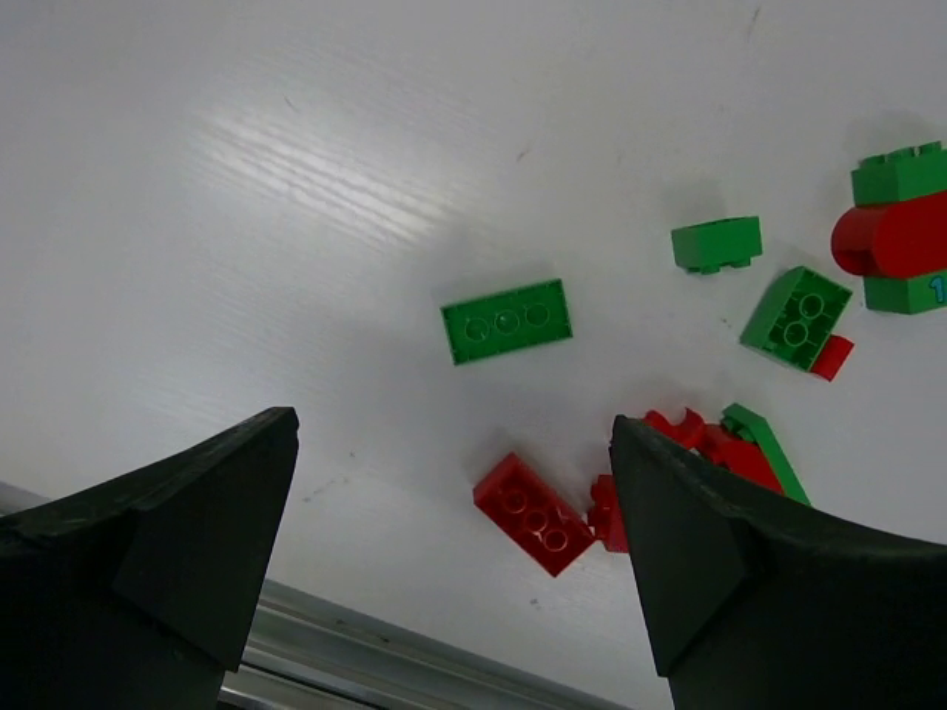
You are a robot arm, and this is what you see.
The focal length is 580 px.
After rotating the image a quarter turn to the right, would the small green lego located at <708, 247> sit below or above the boxy green brick located at <919, 295>?
above
If this image were shown on a transparent display and viewed from its back, is the boxy green brick located at <919, 295> to the right or left of the small green lego located at <708, 247>?
left
